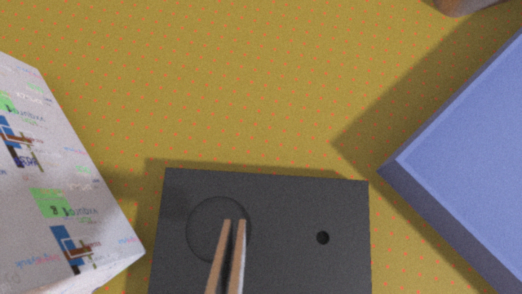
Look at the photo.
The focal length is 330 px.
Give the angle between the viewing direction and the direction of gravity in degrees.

~16°

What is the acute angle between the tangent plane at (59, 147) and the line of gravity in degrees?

~12°

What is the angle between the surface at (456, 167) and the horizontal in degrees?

~0°

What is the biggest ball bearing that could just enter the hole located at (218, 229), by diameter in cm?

~3.7 cm

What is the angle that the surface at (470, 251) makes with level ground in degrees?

~90°

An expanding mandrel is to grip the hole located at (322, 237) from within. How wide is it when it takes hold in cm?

~0.8 cm

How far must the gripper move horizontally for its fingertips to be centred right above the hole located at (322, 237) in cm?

~4.8 cm

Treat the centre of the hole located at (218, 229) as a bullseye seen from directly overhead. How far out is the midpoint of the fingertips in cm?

~1.1 cm

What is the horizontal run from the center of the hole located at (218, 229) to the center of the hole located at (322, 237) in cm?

~5.9 cm

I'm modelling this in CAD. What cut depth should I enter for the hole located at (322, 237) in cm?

~1.1 cm

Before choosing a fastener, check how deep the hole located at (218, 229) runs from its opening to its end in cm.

~0.4 cm

